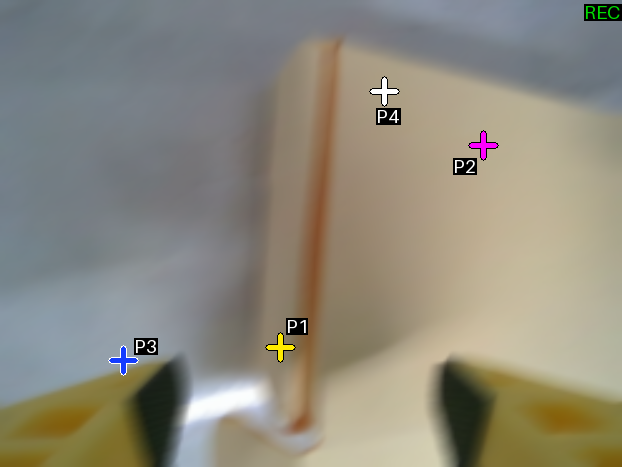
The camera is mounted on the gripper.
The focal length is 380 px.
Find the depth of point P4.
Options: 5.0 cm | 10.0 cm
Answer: 10.0 cm
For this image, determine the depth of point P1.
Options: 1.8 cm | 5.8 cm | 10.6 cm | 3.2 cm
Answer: 10.6 cm
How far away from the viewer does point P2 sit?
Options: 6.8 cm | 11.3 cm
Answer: 11.3 cm
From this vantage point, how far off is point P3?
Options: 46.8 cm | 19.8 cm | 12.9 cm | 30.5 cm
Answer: 12.9 cm
